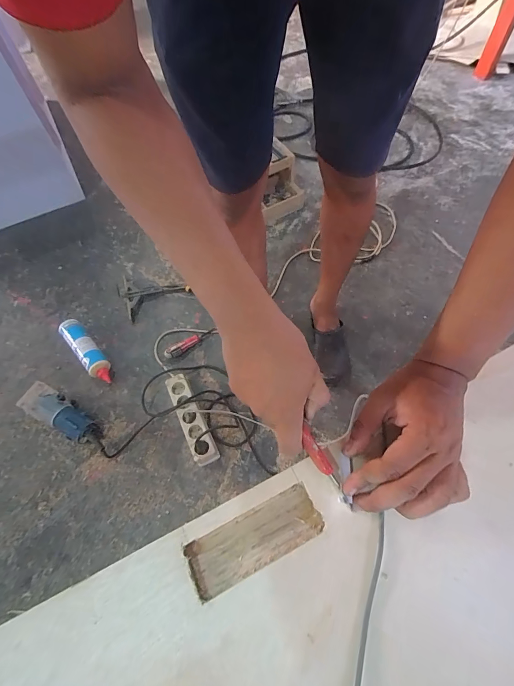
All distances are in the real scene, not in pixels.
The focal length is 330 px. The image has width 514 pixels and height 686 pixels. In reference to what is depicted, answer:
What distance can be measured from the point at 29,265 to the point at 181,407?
0.923 meters

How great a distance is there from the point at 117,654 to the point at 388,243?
4.312 feet

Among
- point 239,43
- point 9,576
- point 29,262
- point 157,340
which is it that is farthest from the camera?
point 29,262

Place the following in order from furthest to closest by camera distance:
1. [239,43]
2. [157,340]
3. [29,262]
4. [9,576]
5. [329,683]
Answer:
[29,262], [157,340], [9,576], [239,43], [329,683]

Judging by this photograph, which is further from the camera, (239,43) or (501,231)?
(239,43)

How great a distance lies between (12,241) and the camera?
54.28 inches

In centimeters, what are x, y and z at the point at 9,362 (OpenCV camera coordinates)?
(-80.9, 6.3, 107.8)

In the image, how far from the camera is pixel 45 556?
80.4cm

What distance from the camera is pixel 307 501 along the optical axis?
33.6 cm

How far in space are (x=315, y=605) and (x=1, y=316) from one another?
4.444ft

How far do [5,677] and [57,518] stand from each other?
0.681 metres

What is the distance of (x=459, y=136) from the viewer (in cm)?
157.2

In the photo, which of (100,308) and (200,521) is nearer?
(200,521)

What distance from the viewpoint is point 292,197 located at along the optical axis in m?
1.323

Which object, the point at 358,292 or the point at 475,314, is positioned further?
the point at 358,292

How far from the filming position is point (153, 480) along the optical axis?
876 mm

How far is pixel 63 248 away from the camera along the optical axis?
133.0 cm

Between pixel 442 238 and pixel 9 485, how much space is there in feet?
5.284

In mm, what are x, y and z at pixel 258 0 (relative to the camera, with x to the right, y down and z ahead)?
(2, -432, 416)

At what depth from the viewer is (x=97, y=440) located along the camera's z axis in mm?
907

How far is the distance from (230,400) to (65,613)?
0.698 m

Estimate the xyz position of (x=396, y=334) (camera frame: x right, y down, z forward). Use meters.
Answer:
(0.442, -0.027, 1.043)

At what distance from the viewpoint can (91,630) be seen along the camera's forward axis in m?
0.283
